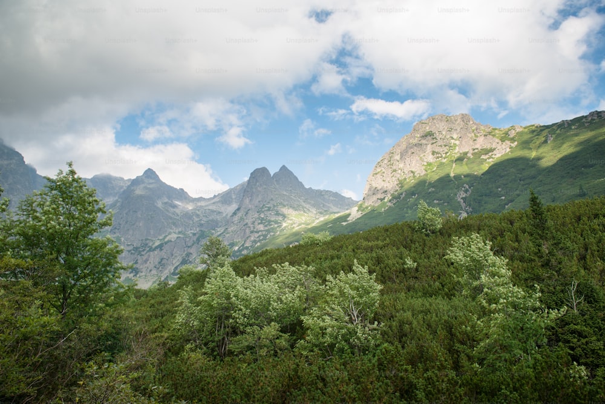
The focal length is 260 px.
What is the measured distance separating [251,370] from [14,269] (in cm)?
1033

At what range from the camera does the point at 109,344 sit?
14.8 meters

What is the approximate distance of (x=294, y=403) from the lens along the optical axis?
303 inches

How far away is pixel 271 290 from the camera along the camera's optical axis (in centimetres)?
1652

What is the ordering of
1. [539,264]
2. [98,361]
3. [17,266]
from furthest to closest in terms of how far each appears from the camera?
[539,264] > [17,266] > [98,361]

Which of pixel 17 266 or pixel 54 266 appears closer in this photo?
pixel 17 266

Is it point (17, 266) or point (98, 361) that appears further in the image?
point (17, 266)

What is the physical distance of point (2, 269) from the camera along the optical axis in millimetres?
9180

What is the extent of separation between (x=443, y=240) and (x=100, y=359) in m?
29.6

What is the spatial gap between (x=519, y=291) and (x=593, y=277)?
1039cm

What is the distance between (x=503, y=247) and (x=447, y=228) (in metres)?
8.64

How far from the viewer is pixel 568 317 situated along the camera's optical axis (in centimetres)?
949

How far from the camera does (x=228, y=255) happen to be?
5088cm

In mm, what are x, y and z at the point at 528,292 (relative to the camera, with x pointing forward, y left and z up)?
(13047, -11258, -4491)

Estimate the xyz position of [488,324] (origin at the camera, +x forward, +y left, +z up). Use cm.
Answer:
(997, -708, -465)

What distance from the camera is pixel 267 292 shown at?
16.2m

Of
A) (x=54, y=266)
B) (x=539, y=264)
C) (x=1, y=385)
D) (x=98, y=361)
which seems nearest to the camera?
(x=1, y=385)

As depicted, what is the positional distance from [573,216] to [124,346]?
37.6 meters

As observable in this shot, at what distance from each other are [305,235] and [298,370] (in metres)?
39.1

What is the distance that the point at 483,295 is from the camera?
11711mm

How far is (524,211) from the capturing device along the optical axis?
30781mm

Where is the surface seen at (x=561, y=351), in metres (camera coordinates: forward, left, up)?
(7.51, -7.43, -4.27)
